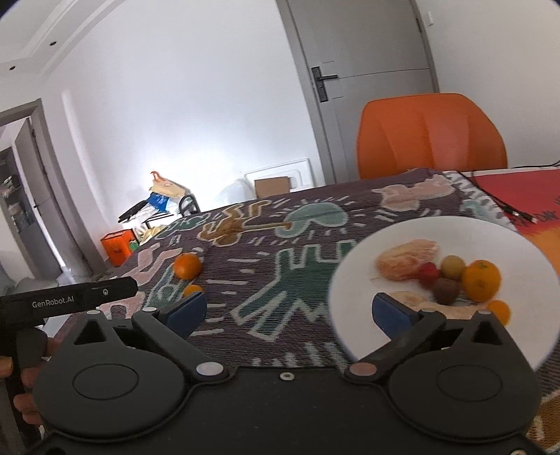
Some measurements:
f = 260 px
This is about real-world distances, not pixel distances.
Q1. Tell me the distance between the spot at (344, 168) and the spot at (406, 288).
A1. roughly 1.55 metres

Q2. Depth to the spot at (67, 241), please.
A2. roughly 2.15 metres

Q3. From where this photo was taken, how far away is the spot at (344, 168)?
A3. roughly 1.67 metres

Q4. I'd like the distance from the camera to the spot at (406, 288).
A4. roughly 0.22 metres

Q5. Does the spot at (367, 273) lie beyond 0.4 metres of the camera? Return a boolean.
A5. false

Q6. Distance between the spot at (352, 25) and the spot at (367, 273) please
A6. roughly 1.66 metres

